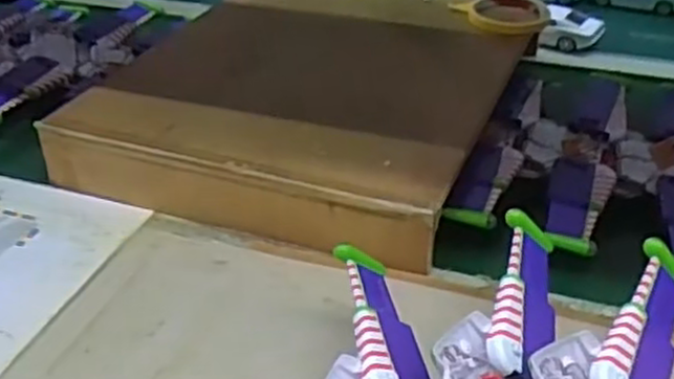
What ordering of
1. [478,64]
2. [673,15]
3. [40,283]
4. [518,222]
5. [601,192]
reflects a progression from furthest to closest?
[673,15] → [478,64] → [601,192] → [40,283] → [518,222]

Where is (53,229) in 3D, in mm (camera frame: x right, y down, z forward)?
(-234, 33, 659)

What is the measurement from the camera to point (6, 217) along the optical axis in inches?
26.69

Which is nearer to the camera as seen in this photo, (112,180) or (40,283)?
(40,283)

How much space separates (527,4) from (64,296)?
59.0 cm

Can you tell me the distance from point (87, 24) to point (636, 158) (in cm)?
65.6

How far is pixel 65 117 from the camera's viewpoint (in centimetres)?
68.8

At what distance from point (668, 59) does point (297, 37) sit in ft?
1.452

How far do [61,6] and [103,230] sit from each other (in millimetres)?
502

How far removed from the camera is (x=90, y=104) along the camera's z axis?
707 mm

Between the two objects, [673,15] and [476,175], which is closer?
[476,175]

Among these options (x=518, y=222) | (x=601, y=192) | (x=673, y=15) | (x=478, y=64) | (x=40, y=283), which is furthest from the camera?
(x=673, y=15)

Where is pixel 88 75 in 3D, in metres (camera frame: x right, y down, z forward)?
(-0.270, -0.124, 0.866)

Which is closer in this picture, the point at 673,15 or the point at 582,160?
the point at 582,160

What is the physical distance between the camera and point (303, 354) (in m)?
0.532

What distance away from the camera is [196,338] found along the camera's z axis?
21.53 inches

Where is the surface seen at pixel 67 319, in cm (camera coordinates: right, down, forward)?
(-19.3, 9.4, 57.0)

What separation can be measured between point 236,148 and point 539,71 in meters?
0.416

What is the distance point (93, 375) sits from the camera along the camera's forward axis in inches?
20.45

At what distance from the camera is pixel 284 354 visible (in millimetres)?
531

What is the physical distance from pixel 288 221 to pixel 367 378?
0.220 m

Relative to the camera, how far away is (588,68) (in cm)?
90.5

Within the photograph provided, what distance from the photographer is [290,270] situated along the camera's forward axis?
1.966ft
